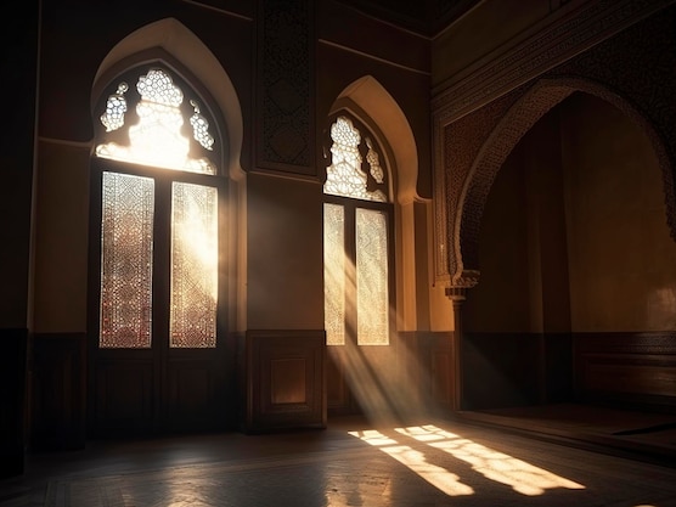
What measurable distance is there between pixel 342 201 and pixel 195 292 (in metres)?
1.88

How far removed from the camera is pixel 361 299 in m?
6.66

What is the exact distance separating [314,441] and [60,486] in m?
1.97

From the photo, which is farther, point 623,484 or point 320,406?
point 320,406

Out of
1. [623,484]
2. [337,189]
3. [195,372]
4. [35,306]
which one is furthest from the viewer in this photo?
[337,189]

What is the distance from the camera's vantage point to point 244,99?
573 cm

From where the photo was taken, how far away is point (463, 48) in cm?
643

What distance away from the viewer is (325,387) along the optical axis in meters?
5.79

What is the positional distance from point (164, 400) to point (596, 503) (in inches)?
144

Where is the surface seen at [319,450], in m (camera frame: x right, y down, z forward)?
(-0.13, 1.41, 4.56)

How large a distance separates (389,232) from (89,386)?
3.37m

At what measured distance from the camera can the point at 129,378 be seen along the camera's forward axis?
5.39 m

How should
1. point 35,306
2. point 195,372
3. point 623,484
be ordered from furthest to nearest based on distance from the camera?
1. point 195,372
2. point 35,306
3. point 623,484

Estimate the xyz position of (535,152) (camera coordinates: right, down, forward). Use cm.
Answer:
(230, -117, 735)

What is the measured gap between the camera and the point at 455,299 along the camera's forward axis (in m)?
6.48

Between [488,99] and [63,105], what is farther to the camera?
[488,99]

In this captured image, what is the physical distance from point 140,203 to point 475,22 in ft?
12.0

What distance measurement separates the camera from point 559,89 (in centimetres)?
536

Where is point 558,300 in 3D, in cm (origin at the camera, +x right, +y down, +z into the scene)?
(251, 54, 720)

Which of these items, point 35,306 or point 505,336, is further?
point 505,336

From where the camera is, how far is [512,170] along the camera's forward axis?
7357mm

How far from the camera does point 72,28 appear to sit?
5.06 metres

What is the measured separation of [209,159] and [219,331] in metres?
1.61
